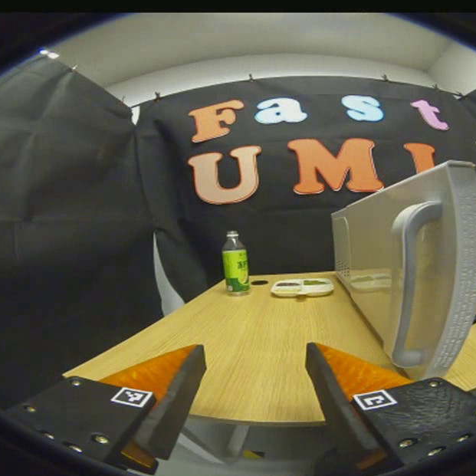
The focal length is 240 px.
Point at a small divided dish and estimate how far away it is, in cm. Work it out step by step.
Location: (302, 287)
Opposite edges: (270, 288), (333, 286)
Apparent span = √((333 − 270)² + (288 − 286)²) = 63 px
Real span ≈ 17.1 cm
Depth = focal length × real span ÷ apparent span = 240 × 17.1 ÷ 63 = 65.1 cm
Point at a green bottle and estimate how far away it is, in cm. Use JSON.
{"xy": [235, 263], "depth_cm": 62.1}
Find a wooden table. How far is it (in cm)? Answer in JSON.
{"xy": [258, 339], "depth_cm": 36.3}
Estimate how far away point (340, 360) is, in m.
0.119
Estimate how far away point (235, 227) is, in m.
1.004
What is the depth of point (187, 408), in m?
0.096
